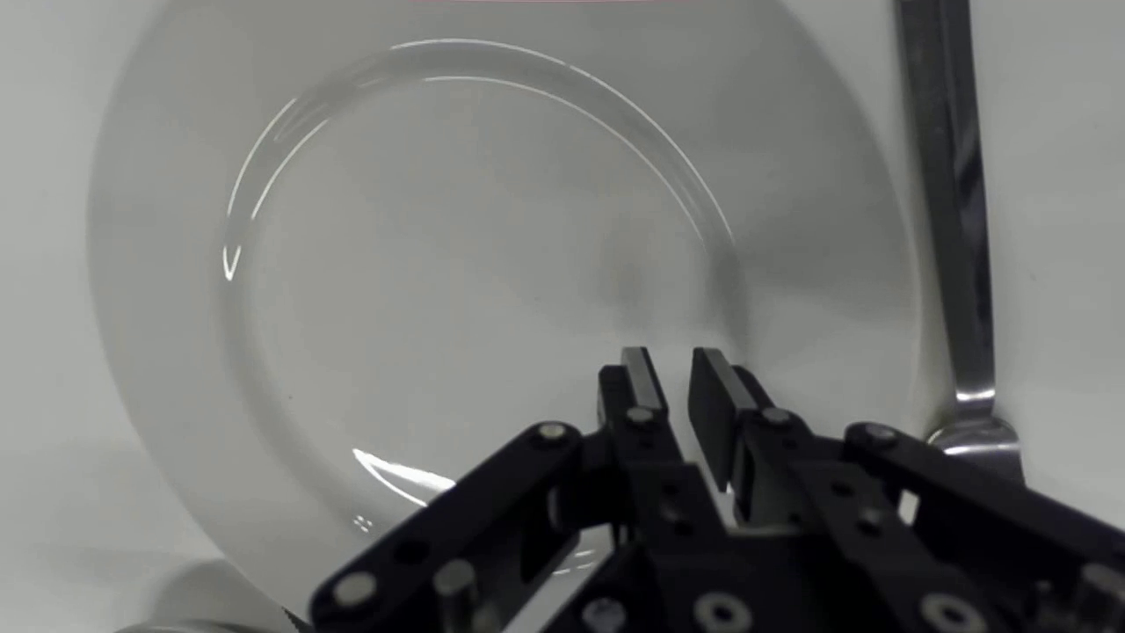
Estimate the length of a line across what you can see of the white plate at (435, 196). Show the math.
Physical span ~ 25.8 cm
Edges: (105, 346), (864, 123)
Apparent span = sqrt((864 - 105)**2 + (346 - 123)**2) = 791 px
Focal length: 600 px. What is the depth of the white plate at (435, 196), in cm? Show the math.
Distance = focal length * physical span / apparent span = 600 * 25.8 / 791 = 19.6 cm
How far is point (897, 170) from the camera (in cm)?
16.7
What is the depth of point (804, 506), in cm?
9.4
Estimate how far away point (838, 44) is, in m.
0.162
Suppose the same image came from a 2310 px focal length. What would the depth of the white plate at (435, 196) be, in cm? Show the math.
Distance = focal length * physical span / apparent span = 2310 * 25.8 / 791 = 75.3 cm
